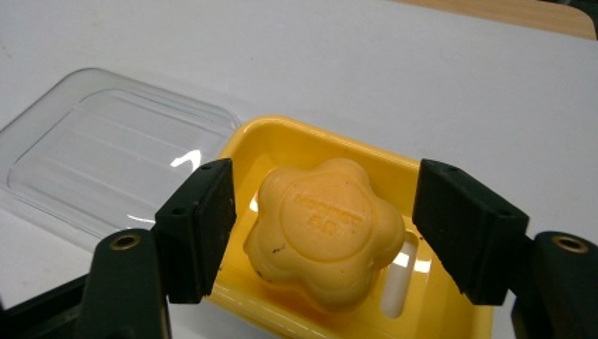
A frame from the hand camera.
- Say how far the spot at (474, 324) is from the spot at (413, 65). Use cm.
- 18.3 centimeters
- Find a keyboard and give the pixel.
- I don't see a keyboard.
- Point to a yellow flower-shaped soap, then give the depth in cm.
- (325, 232), 11.6 centimeters
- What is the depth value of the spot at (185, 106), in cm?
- 21.2 centimeters
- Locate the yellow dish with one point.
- (296, 141)
